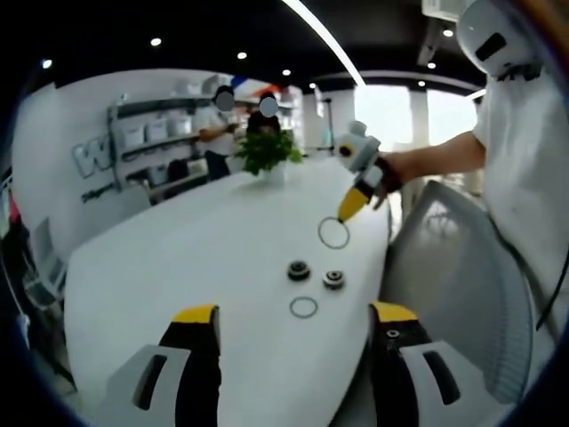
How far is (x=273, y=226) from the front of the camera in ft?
1.838

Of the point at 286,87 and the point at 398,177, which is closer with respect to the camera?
the point at 398,177

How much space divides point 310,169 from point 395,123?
4.233m

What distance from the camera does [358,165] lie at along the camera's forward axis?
0.306 meters

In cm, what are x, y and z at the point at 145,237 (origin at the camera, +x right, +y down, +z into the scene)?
(-54.9, 7.2, 56.2)

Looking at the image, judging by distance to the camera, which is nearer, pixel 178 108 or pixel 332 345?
pixel 332 345

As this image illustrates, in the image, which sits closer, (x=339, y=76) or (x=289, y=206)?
(x=289, y=206)

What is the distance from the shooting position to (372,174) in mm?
249

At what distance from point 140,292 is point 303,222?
1.593 feet

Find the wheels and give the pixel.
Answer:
[299, 269]

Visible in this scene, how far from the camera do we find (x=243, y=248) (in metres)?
0.463

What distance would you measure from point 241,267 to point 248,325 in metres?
0.156

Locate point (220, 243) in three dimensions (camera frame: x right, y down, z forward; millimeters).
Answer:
(-193, 69, 494)

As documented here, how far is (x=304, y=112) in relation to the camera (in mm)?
4756

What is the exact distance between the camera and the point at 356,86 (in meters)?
4.038

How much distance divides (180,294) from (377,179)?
0.409 m

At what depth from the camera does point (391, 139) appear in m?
4.159

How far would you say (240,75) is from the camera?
2876mm
